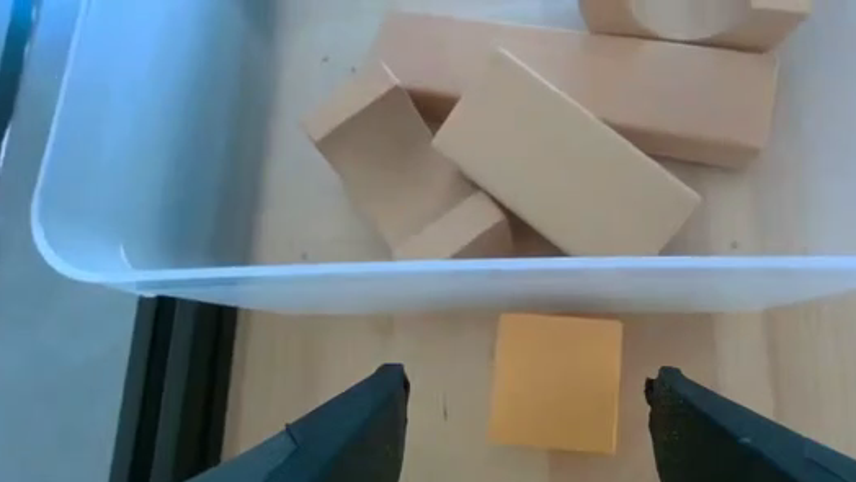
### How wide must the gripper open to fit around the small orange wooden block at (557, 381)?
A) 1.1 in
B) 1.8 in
A)

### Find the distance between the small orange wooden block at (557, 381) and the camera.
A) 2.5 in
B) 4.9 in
B)

